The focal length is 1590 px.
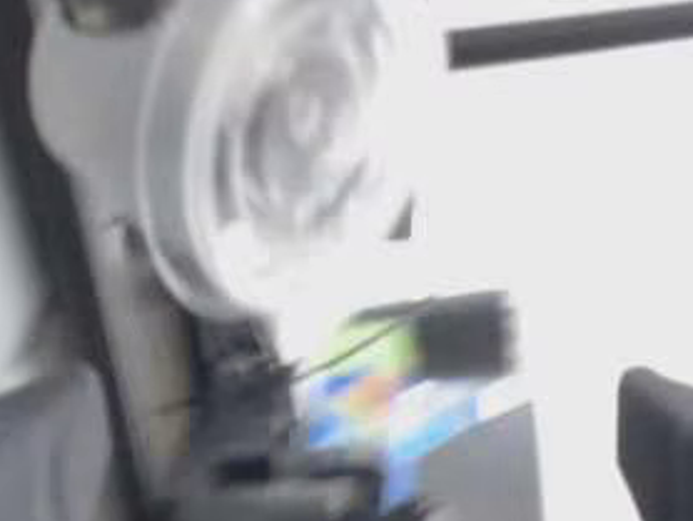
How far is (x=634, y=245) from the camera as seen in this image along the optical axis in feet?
3.146

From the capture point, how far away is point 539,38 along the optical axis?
70.8cm

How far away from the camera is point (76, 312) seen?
60.9 cm

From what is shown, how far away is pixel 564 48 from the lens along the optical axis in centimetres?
71.0

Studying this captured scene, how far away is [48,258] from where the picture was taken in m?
0.587

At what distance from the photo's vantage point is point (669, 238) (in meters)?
0.956

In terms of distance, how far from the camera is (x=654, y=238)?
3.139ft

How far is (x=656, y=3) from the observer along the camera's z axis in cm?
70.4

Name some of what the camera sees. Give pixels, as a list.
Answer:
- cup (277, 113)
